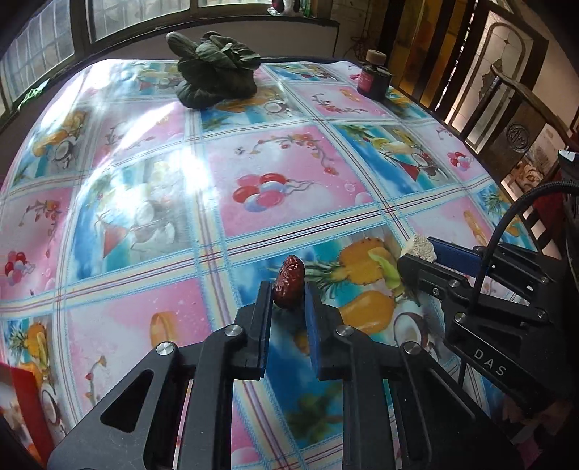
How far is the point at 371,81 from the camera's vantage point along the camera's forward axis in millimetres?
298

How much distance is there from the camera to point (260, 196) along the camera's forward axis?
0.174m

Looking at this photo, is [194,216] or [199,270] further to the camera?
[194,216]

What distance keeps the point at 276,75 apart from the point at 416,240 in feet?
1.264

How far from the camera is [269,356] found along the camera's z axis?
115 mm

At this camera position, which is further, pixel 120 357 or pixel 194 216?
pixel 194 216

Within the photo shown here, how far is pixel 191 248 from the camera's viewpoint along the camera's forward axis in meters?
0.144

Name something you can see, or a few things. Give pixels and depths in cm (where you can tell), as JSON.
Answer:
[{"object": "cork", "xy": [376, 58], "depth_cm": 26.7}, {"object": "wrinkled red date", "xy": [288, 286], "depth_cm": 11.8}, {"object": "dark green leafy vegetable", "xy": [216, 72], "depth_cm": 23.6}, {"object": "wooden chair", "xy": [521, 119]}, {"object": "pale cake", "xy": [419, 248], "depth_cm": 14.3}, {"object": "red packet", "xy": [25, 397]}]

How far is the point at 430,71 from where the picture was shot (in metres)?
0.853

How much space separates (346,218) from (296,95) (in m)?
0.235

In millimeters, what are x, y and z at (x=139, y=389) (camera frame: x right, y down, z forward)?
(-48, 50, 48)

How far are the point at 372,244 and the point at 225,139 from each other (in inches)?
6.90

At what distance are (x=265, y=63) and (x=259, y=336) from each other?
53.1 centimetres

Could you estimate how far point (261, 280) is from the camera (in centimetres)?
13.9

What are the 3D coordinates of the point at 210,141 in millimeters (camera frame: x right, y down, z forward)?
(-80, -99, 209)

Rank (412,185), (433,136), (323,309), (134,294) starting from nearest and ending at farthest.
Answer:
(323,309) < (134,294) < (412,185) < (433,136)

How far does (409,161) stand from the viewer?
226 mm

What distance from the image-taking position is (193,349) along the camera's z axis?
7.1 cm
